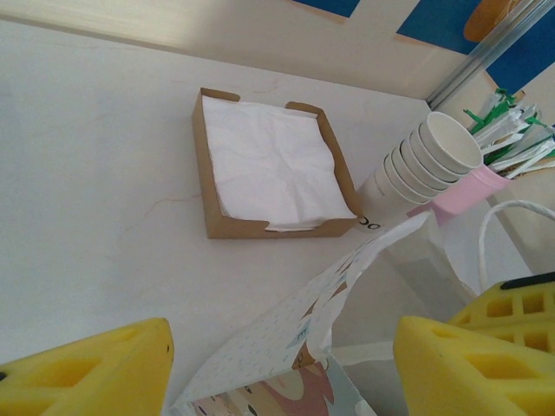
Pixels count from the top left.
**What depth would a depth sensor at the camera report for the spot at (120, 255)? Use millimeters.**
363 millimeters

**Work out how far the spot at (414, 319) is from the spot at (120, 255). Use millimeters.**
345 millimeters

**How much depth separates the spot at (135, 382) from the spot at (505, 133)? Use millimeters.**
379 millimeters

